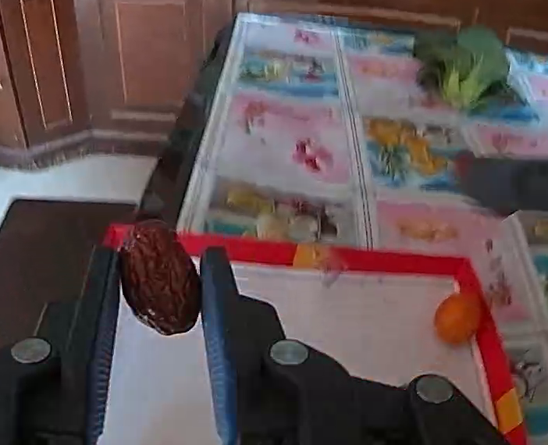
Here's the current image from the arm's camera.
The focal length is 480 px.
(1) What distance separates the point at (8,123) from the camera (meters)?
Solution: around 1.40 m
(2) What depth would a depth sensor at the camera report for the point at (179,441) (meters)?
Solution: around 0.24 m
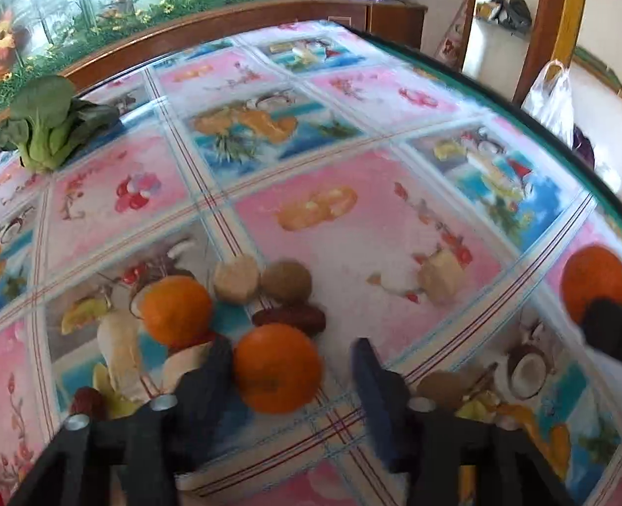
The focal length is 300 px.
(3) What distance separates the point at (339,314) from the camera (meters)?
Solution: around 0.14 m
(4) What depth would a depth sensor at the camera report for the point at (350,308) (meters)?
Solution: around 0.15 m
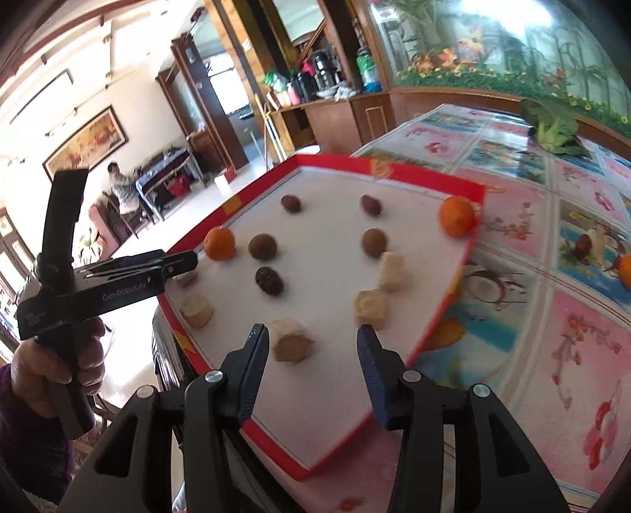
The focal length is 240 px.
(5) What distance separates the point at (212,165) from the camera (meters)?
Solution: around 3.69 m
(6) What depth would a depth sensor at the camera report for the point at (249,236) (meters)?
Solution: around 0.26 m
